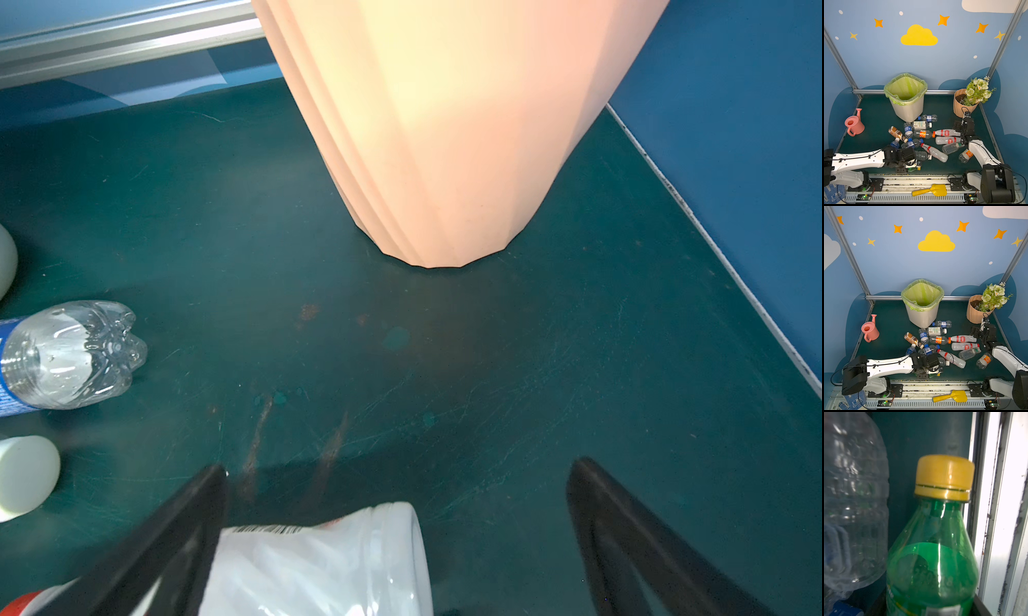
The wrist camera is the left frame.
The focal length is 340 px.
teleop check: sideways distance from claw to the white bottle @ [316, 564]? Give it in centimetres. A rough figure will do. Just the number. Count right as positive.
-3
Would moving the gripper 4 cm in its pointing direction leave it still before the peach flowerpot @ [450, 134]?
yep
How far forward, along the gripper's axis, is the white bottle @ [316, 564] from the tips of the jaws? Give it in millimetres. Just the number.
16
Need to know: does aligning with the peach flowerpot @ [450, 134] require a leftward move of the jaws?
nope
